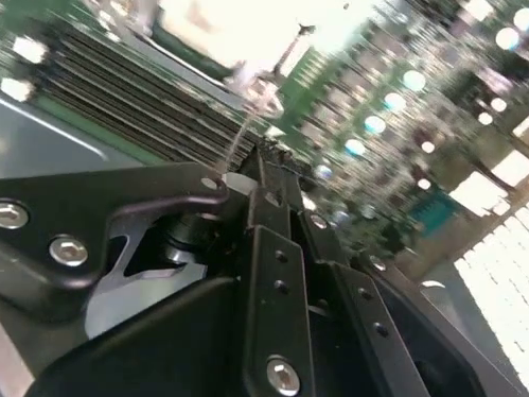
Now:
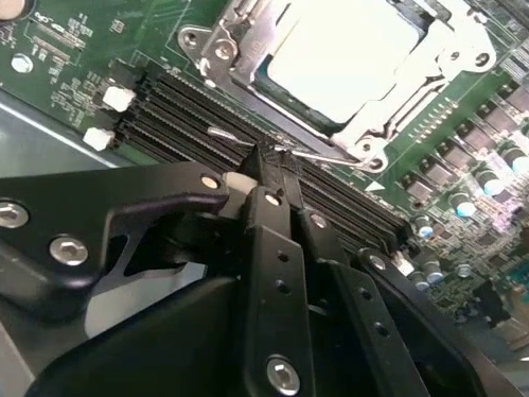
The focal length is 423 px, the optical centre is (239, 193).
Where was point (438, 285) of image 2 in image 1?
[349, 228]
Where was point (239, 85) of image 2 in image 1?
[139, 38]
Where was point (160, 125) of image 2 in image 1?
[75, 79]
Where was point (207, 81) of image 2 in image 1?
[111, 35]
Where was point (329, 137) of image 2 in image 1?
[225, 84]
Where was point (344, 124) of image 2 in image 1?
[236, 71]
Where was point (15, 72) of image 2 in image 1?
out of view
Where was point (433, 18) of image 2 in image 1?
out of view
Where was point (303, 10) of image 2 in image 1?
out of view
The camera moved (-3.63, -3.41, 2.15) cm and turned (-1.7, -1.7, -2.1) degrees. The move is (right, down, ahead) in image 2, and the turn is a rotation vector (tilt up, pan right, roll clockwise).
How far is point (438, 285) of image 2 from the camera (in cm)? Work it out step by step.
In image 1: (349, 228)
Lens distortion: small
With the camera's turn undone = (349, 228) rotated by (1.7, 1.7, 2.1) degrees = (361, 220)
Shift in x = 361 − 438 = -77 px
Pixels from centre = 361 − 239 = 122 px
Depth = (focal length × move right − pixels from centre × move ahead) ÷ shift = (423 × (-3.63) − 122 × 2.15) ÷ (-77) = (-1535.49 − 262.3) ÷ (-77) = -1797.79 ÷ (-77) = 23.3 cm
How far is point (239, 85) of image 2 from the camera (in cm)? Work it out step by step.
In image 1: (139, 38)
Lens distortion: small
With the camera's turn undone = (139, 38) rotated by (1.7, 1.7, 2.1) degrees = (157, 21)
Shift in x = 157 − 239 = -82 px
Pixels from centre = 157 − 239 = -82 px
Depth = (focal length × move right − pixels from centre × move ahead) ÷ shift = (423 × (-3.63) − (-82) × 2.15) ÷ (-82) = (-1535.49 − (-176.3)) ÷ (-82) = -1359.19 ÷ (-82) = 16.6 cm
